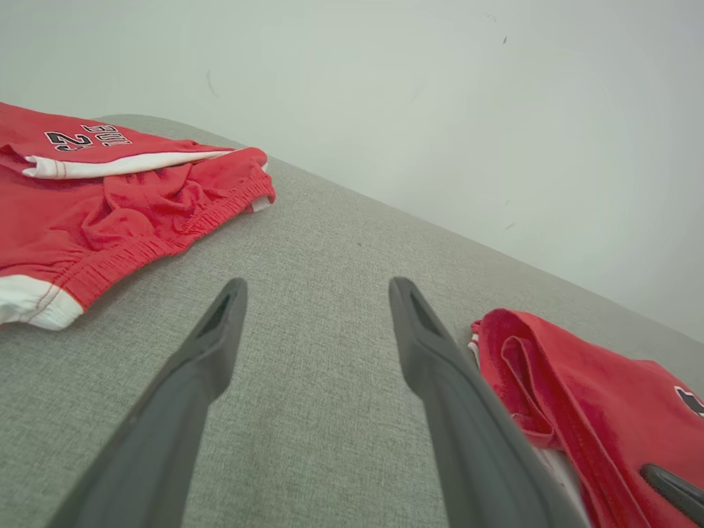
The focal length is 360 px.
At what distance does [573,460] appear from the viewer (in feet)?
0.626

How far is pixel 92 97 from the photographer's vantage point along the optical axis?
0.540m

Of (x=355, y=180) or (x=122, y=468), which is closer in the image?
(x=122, y=468)

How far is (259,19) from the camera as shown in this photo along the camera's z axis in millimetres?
500

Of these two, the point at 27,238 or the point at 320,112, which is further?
the point at 320,112

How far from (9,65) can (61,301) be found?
2.236ft

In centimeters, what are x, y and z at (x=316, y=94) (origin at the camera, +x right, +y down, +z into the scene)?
(-5.7, -26.5, 55.1)

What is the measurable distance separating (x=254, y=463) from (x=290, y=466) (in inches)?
0.62

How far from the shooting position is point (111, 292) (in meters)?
0.174

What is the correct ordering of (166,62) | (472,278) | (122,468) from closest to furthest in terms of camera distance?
(122,468) → (472,278) → (166,62)

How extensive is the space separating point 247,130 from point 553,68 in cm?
47.0

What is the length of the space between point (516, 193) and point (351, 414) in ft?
1.839

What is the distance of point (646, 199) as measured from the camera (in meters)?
0.634

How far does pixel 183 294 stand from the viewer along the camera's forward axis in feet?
0.630

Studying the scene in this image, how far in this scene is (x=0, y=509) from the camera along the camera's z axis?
0.104 metres

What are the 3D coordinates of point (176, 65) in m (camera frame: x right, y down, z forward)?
(-0.276, -0.313, 0.524)

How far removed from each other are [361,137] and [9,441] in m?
0.557

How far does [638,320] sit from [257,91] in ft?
2.051

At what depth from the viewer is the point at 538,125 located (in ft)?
1.895

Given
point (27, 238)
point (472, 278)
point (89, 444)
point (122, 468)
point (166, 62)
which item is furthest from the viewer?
point (166, 62)

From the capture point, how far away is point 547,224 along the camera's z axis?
0.659 m

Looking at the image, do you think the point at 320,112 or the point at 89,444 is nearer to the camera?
the point at 89,444

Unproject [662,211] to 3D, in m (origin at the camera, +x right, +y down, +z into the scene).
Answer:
(0.522, -0.089, 0.644)
